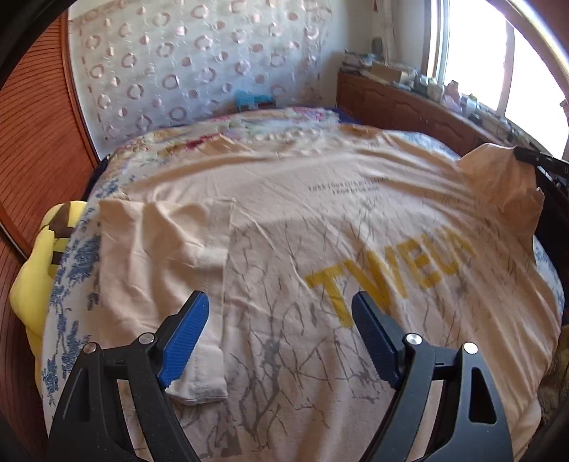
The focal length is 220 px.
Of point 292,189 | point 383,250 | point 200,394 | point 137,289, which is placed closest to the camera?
point 200,394

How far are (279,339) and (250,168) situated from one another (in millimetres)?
191

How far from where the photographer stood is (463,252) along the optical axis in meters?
0.155

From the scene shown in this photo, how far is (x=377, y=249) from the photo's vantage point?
163 mm

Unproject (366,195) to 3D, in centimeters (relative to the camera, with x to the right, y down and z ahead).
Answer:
(8.8, -4.4, 20.7)

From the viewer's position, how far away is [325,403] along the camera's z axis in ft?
0.313

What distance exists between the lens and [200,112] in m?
1.607

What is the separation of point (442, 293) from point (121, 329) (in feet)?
0.768

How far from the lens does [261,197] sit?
0.208 meters

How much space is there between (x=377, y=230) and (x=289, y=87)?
202.9cm

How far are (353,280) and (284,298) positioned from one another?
1.98 inches

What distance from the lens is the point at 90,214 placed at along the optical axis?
8.46 inches

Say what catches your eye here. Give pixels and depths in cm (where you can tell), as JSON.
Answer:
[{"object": "yellow pillow", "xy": [31, 281]}, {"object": "T-shirt", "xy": [320, 248], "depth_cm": 16.6}]

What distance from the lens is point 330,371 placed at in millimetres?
108

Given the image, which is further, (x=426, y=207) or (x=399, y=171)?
(x=399, y=171)

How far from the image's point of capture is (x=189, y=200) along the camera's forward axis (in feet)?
0.697

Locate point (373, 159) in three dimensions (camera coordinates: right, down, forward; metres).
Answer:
(0.126, -0.107, 0.260)

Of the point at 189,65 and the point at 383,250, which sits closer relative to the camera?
the point at 383,250
